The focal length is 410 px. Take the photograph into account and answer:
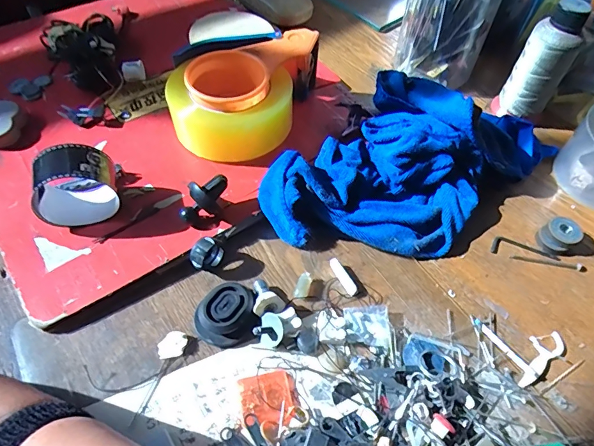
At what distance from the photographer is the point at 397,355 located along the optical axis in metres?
0.313

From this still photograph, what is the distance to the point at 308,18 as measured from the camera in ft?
1.865

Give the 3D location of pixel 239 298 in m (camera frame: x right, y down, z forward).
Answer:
(-0.044, 0.058, 0.316)

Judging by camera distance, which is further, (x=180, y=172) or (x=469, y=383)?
(x=180, y=172)

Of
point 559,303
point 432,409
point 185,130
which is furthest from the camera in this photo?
point 185,130

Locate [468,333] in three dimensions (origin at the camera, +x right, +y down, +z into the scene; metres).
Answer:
(0.136, 0.087, 0.327)

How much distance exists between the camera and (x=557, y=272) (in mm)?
364

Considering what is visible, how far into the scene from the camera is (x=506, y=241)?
381 mm

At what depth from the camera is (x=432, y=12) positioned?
452 millimetres

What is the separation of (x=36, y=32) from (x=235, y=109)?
0.318m

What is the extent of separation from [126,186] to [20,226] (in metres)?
0.090

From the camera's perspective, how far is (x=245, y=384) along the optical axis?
0.291m

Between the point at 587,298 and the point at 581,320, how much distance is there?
24 mm

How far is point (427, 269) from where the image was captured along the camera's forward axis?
361 mm

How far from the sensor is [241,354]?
1.005ft

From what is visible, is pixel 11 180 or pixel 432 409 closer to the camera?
pixel 432 409

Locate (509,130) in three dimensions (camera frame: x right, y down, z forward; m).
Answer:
(0.229, -0.100, 0.443)

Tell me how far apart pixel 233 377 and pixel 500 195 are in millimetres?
303

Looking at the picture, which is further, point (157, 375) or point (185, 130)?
point (185, 130)

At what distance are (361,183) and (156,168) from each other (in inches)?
7.64

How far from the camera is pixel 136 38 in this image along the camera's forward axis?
525mm

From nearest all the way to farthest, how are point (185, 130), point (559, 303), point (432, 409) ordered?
point (432, 409) < point (559, 303) < point (185, 130)

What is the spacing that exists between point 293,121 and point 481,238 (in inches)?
8.59
